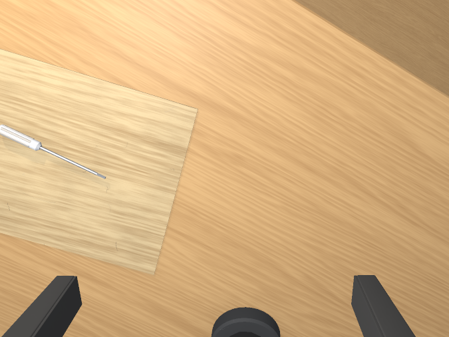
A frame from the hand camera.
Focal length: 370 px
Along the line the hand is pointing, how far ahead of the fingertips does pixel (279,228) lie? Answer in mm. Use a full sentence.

The gripper's remaining advance to be level with pixel (279,228) is 294 millimetres.

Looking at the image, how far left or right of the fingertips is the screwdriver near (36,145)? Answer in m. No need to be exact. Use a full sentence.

Measured sideways from the fingers, the position of the screwdriver near (36,145) is 0.22 metres left.

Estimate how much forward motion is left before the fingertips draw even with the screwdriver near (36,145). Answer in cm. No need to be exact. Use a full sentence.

Moving straight along its axis, the tool tip reaches the level of the screwdriver near (36,145) after 29 centimetres.

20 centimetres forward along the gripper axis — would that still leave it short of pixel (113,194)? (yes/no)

Yes.

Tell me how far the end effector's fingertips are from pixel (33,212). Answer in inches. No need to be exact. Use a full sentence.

The Euclidean distance from the gripper fingertips to pixel (33,212) is 16 inches.

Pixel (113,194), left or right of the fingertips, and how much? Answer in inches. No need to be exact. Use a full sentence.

The left/right displacement of pixel (113,194) relative to the tool tip is 6 inches left.

